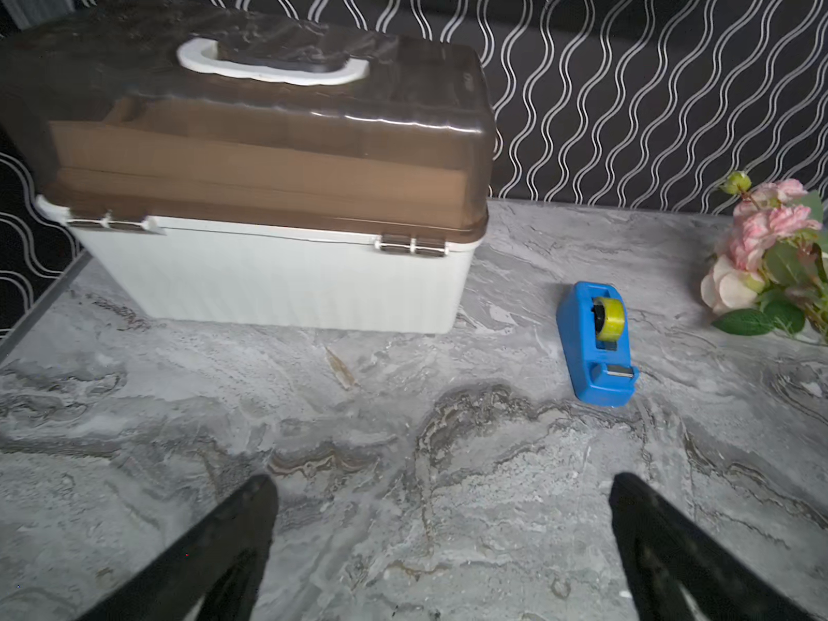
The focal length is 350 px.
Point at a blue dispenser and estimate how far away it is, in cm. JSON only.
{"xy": [596, 344], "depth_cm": 35.3}
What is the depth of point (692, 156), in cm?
53.3
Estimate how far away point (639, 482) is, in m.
0.094
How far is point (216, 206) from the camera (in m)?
0.254
